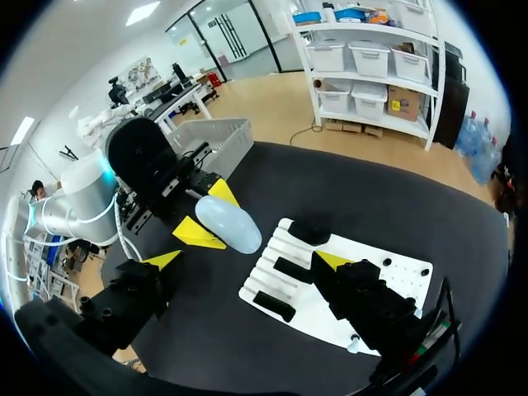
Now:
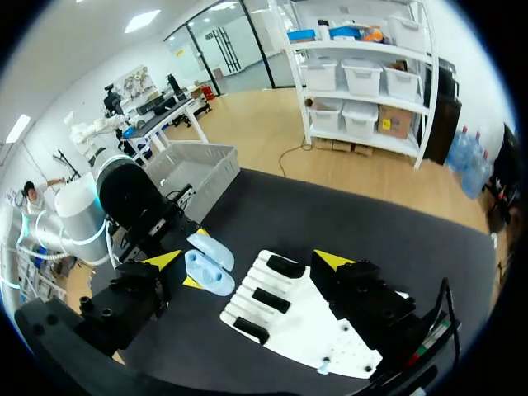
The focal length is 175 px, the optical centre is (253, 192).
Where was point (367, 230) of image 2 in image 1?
[387, 197]
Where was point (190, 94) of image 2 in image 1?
[197, 81]
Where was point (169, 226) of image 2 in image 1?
[184, 184]
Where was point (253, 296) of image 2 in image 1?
[275, 267]
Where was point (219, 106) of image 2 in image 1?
[226, 92]
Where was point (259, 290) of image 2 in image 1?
[281, 260]
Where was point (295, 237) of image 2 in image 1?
[315, 204]
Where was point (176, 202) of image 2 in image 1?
[192, 159]
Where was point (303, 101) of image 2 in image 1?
[311, 83]
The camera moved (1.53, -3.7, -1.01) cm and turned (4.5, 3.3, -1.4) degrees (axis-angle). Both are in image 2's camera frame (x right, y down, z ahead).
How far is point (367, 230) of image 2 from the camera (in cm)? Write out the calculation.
Same point in image 1: (387, 197)
Lens distortion: too large to triangulate
Depth ≈ 27.7 cm
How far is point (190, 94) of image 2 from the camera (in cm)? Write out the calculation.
Same point in image 1: (197, 81)
Lens distortion: too large to triangulate
Depth ≈ 355.3 cm
